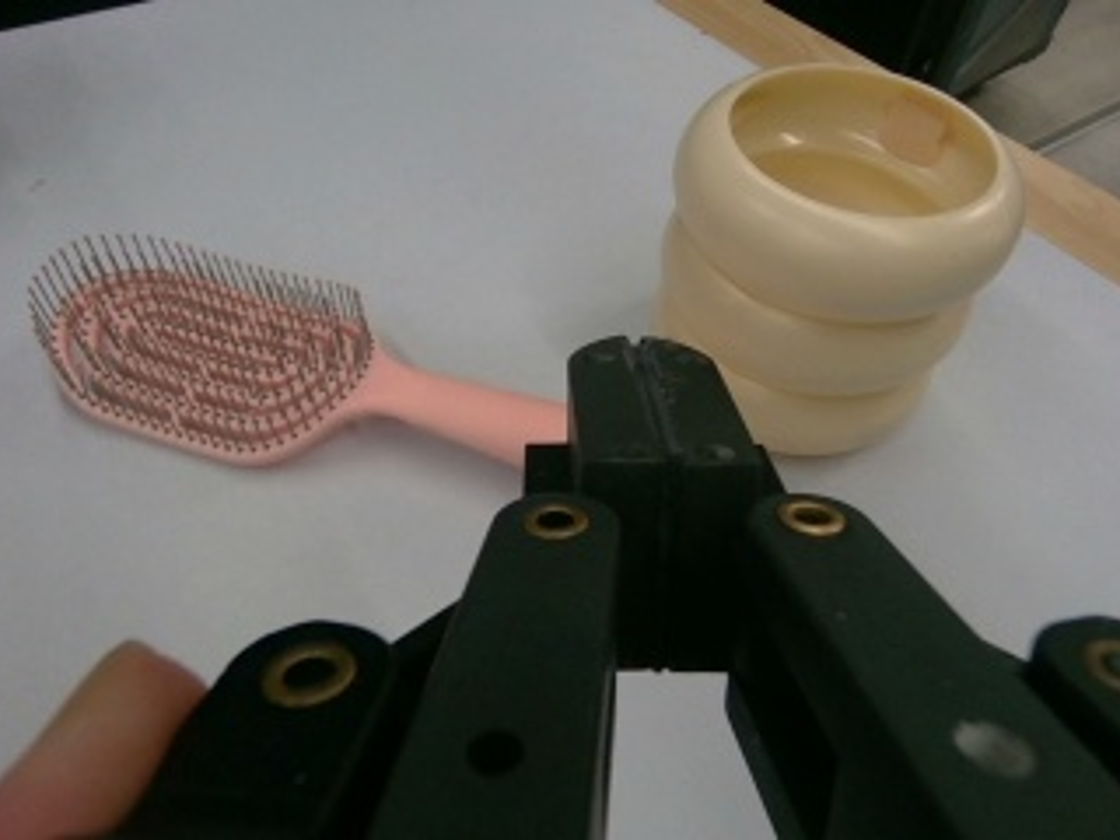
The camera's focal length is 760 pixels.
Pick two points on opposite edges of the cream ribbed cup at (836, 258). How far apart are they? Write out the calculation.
Physical size ≈ 10.1 cm
Edge pixels: (676, 156), (957, 335)
Size in pixels = √((957 - 676)² + (335 - 156)²) = 333 px
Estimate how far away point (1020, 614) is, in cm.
23.6
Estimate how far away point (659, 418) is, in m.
0.09
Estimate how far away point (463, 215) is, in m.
0.34
